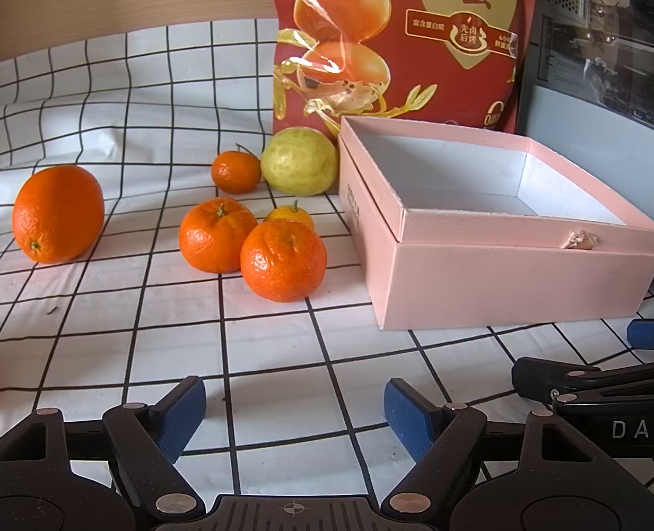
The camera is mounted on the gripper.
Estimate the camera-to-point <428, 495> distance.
Its depth is about 0.061 m.

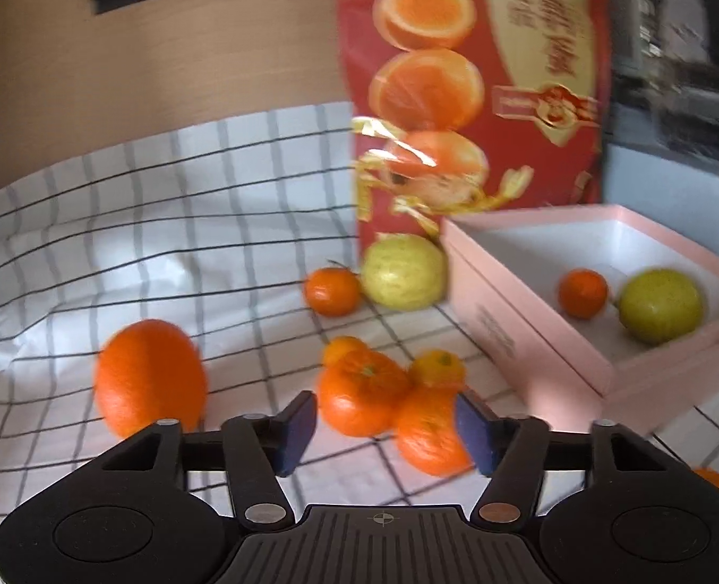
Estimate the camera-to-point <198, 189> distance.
Its depth is about 0.354 m.

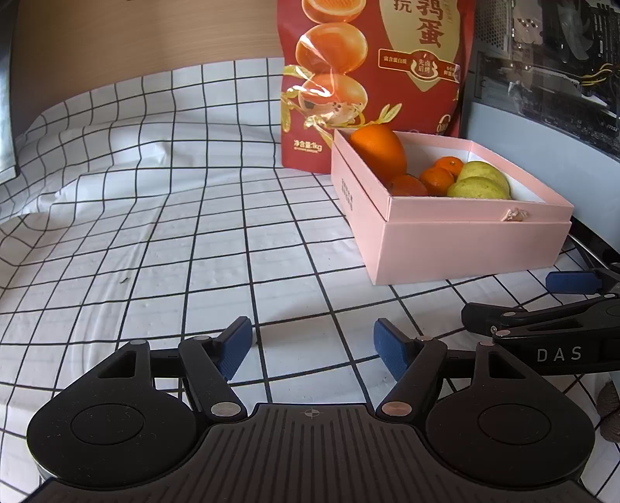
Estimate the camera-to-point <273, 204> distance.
Its depth is about 0.306 m.

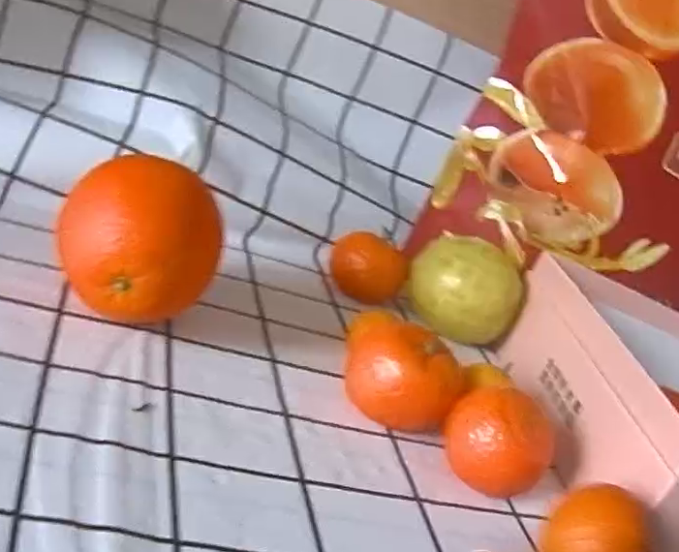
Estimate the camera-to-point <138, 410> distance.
Its depth is about 0.250 m.

